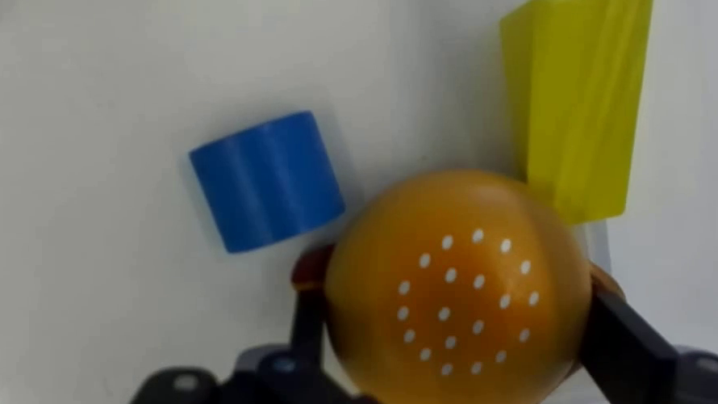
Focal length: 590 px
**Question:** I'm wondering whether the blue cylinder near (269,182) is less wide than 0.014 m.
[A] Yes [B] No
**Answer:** B

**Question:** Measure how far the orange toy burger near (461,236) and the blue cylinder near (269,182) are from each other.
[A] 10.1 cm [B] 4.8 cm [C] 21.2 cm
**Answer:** B

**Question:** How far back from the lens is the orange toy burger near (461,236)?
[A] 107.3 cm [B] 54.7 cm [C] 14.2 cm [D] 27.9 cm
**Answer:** C

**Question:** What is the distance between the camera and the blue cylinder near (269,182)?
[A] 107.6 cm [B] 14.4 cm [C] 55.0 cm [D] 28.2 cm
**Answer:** B

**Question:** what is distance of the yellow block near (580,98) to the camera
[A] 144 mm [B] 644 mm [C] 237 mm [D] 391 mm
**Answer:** A

